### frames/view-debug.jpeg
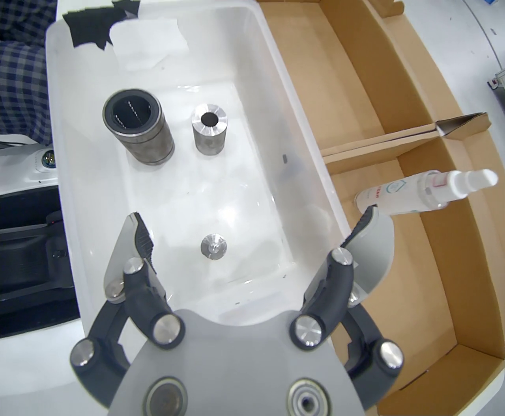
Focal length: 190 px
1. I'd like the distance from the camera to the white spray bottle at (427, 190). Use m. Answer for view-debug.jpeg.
Approx. 0.17 m
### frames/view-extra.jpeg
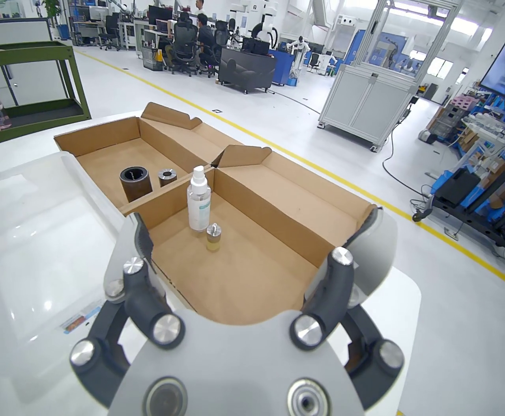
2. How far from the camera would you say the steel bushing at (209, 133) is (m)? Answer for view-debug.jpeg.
Approx. 0.19 m
